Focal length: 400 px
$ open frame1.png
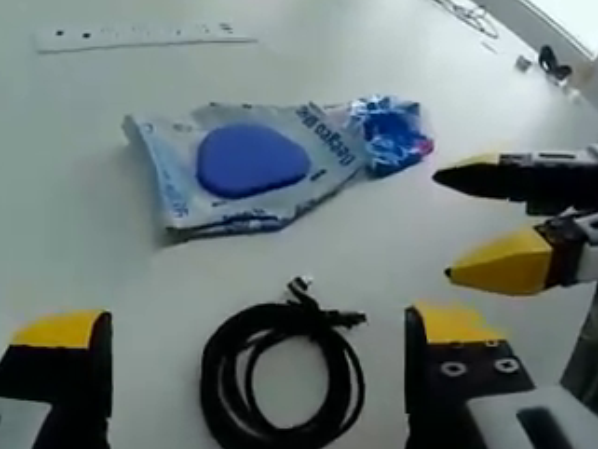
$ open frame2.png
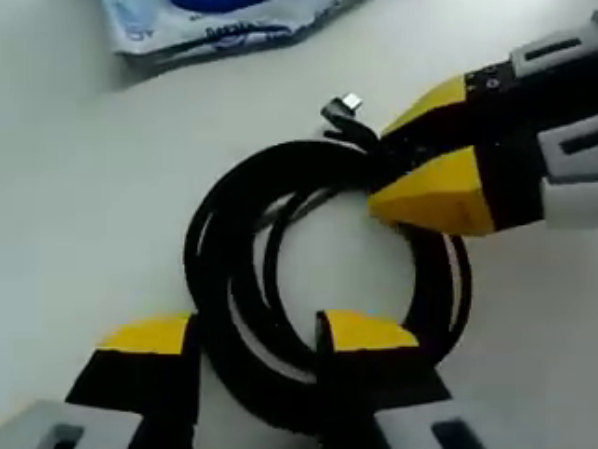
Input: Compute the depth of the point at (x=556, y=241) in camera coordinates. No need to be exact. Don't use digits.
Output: Eighteen centimetres.
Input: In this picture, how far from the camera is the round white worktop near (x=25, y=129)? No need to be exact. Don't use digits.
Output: Fourteen centimetres.
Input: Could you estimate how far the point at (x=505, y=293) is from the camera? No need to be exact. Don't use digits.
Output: Sixteen centimetres.
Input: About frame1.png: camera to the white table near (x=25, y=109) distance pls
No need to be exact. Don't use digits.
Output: Twenty-eight centimetres.
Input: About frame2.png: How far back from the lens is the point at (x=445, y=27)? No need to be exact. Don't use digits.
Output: Twenty-four centimetres.
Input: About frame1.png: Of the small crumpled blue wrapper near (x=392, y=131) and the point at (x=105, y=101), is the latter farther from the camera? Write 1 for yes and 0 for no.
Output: 0
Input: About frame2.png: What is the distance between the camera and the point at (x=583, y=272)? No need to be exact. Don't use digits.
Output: Eighteen centimetres.
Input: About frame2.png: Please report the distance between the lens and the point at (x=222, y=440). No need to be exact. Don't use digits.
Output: Twelve centimetres.
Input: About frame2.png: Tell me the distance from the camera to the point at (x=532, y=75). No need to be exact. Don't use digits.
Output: Thirteen centimetres.
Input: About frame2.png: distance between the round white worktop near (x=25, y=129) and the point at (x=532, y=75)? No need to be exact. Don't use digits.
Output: Twenty-one centimetres.
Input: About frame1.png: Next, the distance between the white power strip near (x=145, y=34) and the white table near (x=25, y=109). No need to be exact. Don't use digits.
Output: Twenty centimetres.
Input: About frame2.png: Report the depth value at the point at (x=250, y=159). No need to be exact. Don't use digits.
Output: Fifteen centimetres.
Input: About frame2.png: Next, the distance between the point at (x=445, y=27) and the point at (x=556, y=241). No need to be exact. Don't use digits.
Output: Sixteen centimetres.
